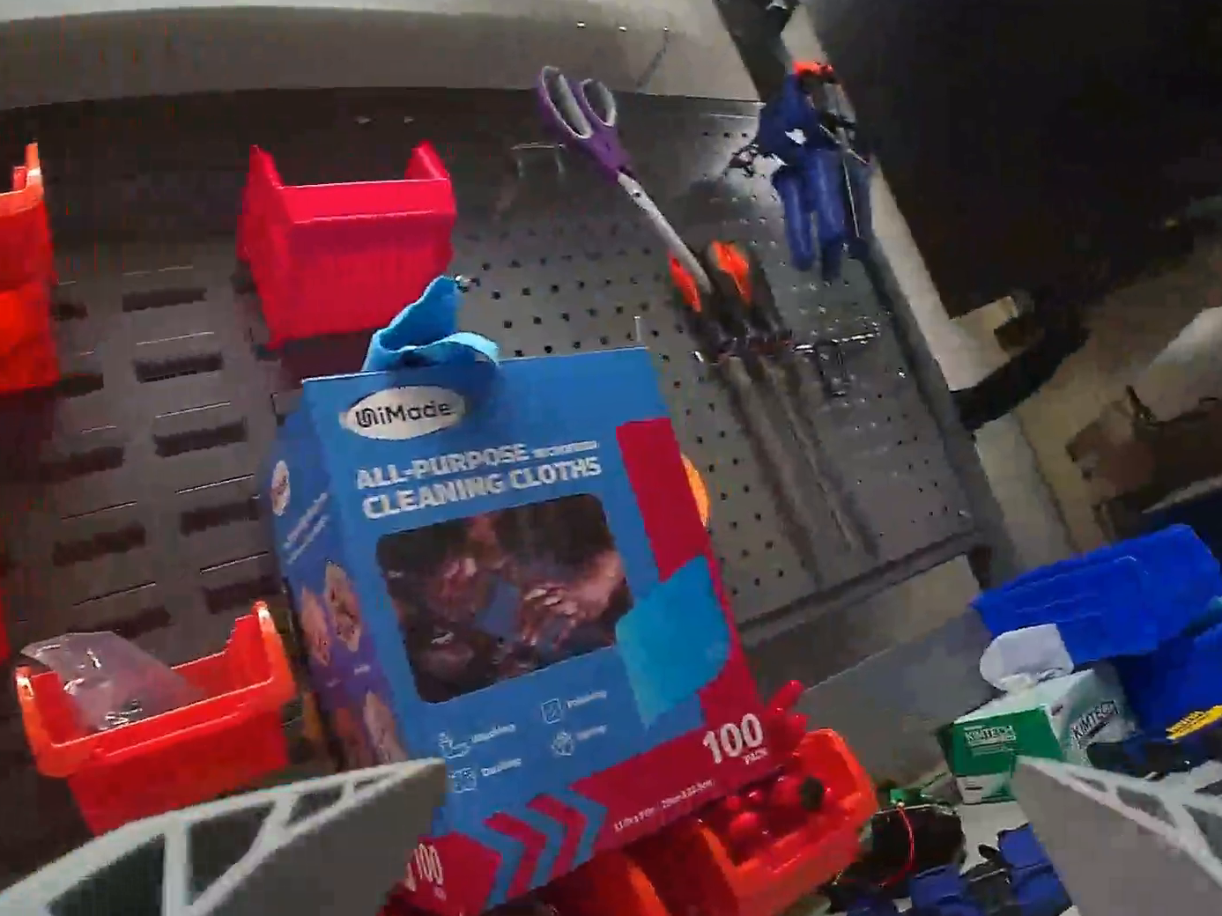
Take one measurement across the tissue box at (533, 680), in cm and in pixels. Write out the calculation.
Physical size ≈ 23.2 cm
Edge pixels: (432, 367), (590, 856)
Size in the image = sqrt((590 - 432)^2 + (856 - 367)^2) = 514 px
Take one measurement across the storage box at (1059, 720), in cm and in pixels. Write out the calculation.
Physical size ≈ 15.8 cm
Edge pixels: (952, 773), (1121, 691)
Size in the image = sqrt((1121 - 952)^2 + (773 - 691)^2) = 188 px
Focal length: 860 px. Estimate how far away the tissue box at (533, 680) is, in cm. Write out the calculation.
Depth = focal length * physical size / size in the image = 860 * 23.2 / 514 = 38.8 cm
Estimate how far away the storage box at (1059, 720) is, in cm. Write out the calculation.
Depth = focal length * physical size / size in the image = 860 * 15.8 / 188 = 72.3 cm
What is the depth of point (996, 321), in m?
1.12
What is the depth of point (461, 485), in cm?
37.9
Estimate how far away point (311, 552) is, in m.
0.39
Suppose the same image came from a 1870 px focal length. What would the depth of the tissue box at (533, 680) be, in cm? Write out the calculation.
Depth = focal length * physical size / size in the image = 1870 * 23.2 / 514 = 84.4 cm
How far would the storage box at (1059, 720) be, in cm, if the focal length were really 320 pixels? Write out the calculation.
Depth = focal length * physical size / size in the image = 320 * 15.8 / 188 = 26.9 cm
